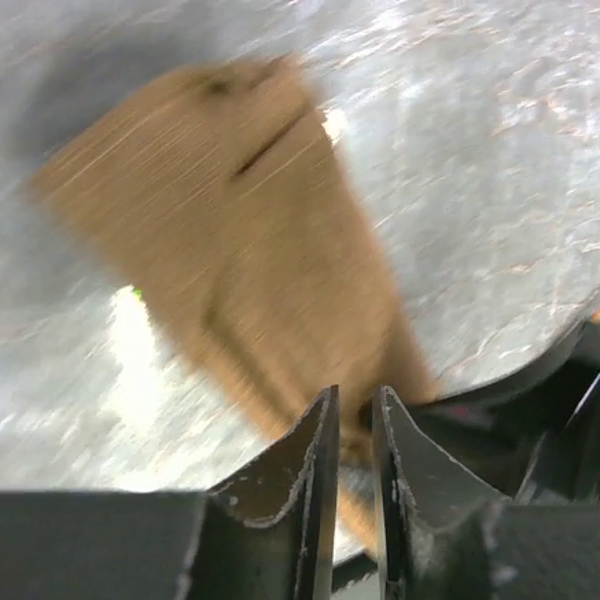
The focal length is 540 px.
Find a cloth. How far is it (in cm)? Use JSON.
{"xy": [208, 188], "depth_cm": 17.2}
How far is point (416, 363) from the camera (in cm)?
26.1
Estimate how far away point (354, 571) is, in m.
0.32
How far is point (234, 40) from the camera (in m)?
0.17
